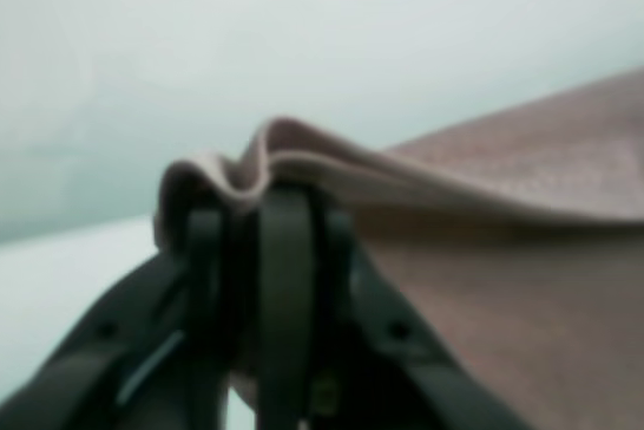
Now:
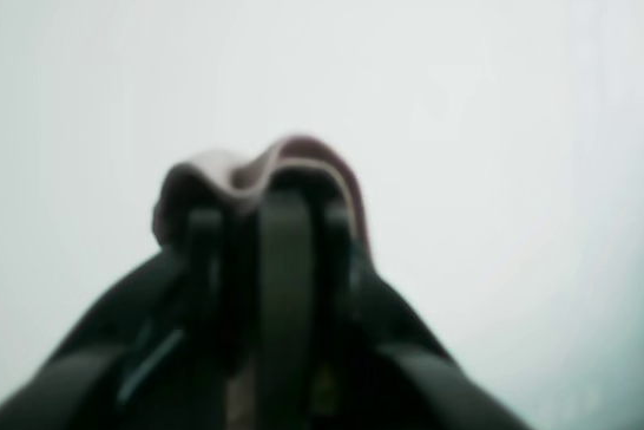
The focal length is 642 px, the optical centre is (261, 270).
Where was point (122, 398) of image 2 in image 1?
on the gripper
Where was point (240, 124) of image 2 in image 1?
out of view
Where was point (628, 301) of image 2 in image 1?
[454, 32]
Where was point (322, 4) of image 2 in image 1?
out of view
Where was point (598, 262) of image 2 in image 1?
out of view
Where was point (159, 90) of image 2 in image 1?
out of view
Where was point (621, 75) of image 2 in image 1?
out of view
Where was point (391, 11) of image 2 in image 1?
out of view
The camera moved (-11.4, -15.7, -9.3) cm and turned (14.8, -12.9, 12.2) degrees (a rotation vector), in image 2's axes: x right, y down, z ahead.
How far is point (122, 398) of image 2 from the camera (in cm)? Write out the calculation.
Match in image 1: it moves with the camera, so can't triangulate
Depth ≈ 7.9 cm
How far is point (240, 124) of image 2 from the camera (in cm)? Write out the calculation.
Match in image 1: out of view, so can't triangulate
Depth ≈ 57.0 cm
